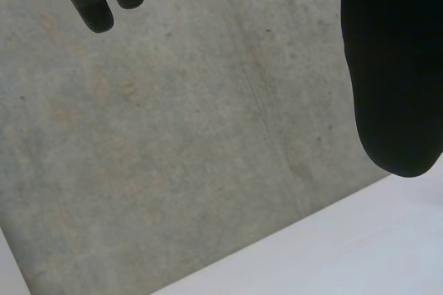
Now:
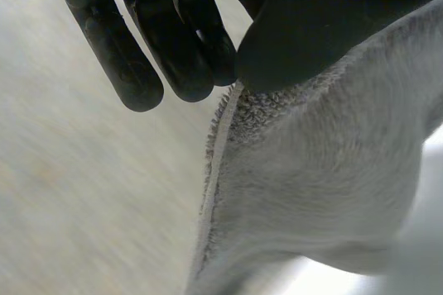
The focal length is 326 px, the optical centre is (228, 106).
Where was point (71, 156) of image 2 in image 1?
[151, 83]
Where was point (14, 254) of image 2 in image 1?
[97, 143]
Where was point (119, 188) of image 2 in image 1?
[181, 120]
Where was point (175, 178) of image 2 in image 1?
[225, 125]
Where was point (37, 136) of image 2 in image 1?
[130, 60]
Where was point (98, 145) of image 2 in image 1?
[174, 81]
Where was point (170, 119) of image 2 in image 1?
[236, 76]
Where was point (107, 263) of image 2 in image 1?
[158, 171]
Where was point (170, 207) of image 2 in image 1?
[214, 146]
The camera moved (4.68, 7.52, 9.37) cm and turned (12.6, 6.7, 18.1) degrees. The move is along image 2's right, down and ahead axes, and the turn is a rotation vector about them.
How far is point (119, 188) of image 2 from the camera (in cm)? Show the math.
Same point in image 1: (181, 120)
Lens distortion: small
With the camera's turn undone = (181, 120) rotated by (-12.6, -6.7, -18.1) degrees = (158, 215)
Parallax in x = 158 − 119 = 39 px
Pixels from centre = 158 − 228 = -70 px
Depth = (focal length × move right − pixels from centre × move ahead) / parallax = (326 × 4.68 − (-70) × 9.37) / 39 = (1525.68 − (-655.9)) / 39 = 2181.58 / 39 = 55.9 cm
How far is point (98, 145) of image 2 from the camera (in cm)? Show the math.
Same point in image 1: (174, 81)
Lens distortion: small
With the camera's turn undone = (174, 81) rotated by (-12.6, -6.7, -18.1) degrees = (140, 177)
Parallax in x = 140 − 98 = 42 px
Pixels from centre = 140 − 228 = -88 px
Depth = (focal length × move right − pixels from centre × move ahead) / parallax = (326 × 4.68 − (-88) × 9.37) / 42 = (1525.68 − (-824.56)) / 42 = 2350.24 / 42 = 56.0 cm
